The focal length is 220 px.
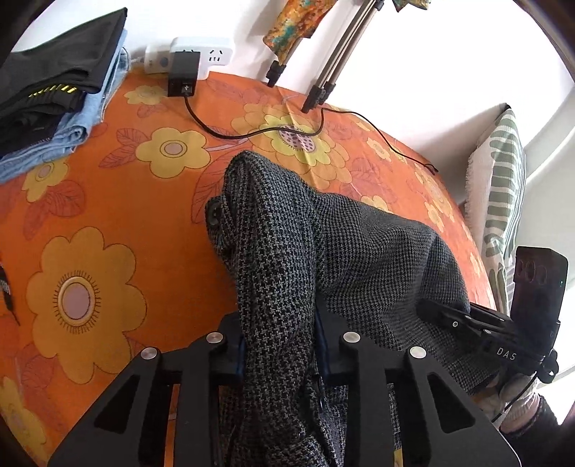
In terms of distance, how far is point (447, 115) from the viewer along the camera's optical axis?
0.436 meters

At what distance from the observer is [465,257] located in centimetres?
37.8

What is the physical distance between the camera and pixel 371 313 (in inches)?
4.94

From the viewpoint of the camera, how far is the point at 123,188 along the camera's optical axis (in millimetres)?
142

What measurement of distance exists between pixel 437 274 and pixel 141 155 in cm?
28.2

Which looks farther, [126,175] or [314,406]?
[126,175]

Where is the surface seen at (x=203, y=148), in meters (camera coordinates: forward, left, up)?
(0.196, 0.080, 0.089)

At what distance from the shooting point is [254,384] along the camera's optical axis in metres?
0.065

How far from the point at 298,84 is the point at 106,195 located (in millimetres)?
397

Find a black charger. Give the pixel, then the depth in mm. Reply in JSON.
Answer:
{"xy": [187, 64], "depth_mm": 199}

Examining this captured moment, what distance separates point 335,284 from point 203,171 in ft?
0.477

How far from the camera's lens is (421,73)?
0.328 meters

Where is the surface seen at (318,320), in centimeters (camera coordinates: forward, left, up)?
(8.4, -1.4, -3.3)

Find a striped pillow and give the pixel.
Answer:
[503,187]

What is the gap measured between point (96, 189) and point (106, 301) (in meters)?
0.095

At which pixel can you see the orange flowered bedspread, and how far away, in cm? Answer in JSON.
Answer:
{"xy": [107, 215], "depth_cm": 12.7}

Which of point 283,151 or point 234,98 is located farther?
point 234,98

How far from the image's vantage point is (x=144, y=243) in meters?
0.132

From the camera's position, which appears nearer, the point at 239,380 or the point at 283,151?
the point at 239,380

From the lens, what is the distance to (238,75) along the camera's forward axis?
323 mm
